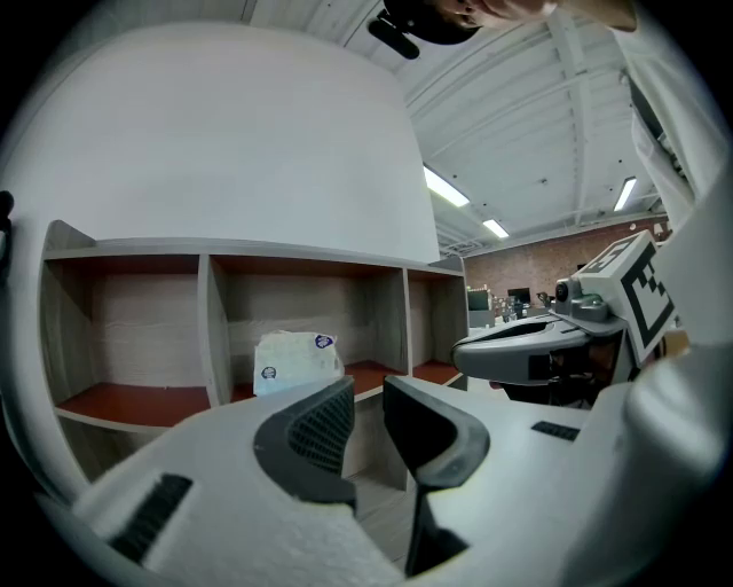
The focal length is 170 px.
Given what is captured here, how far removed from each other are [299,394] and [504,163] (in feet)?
9.612

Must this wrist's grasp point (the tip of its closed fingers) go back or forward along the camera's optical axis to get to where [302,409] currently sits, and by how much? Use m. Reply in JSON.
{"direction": "back", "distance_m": 0.043}

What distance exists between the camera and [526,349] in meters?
0.089

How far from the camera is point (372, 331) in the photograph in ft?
1.307

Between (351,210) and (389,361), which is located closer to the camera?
(389,361)

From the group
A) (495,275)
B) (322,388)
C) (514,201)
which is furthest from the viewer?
(495,275)

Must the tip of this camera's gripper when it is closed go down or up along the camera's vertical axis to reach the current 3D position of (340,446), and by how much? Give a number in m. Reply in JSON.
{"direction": "down", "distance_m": 0.045}

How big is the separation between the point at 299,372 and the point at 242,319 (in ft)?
0.499

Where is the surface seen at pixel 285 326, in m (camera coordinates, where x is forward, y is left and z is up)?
(0.315, 0.161, -0.064)

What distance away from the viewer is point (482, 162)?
1.659 m

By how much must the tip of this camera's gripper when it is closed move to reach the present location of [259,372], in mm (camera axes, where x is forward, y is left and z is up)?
(103, 166, -60)

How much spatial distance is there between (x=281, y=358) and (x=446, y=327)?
464 mm

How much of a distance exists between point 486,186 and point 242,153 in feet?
10.175

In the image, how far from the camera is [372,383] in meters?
0.279

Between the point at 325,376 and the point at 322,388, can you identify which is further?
the point at 325,376

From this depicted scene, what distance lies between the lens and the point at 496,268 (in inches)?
165.29

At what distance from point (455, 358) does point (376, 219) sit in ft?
1.402

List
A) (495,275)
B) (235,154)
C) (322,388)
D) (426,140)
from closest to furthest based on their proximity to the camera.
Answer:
(322,388) → (235,154) → (426,140) → (495,275)

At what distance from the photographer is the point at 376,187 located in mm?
478

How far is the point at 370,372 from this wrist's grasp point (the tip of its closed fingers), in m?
0.246

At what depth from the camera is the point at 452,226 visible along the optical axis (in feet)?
11.398

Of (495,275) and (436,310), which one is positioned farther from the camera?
(495,275)

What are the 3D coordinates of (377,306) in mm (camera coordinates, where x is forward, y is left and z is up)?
(383, -19, -30)

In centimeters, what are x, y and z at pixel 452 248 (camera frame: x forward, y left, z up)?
(440.6, -230.4, 123.5)

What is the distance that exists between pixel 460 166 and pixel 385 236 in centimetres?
229.7

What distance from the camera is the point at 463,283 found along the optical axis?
46.3cm

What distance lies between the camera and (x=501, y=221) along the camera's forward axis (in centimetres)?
321.6
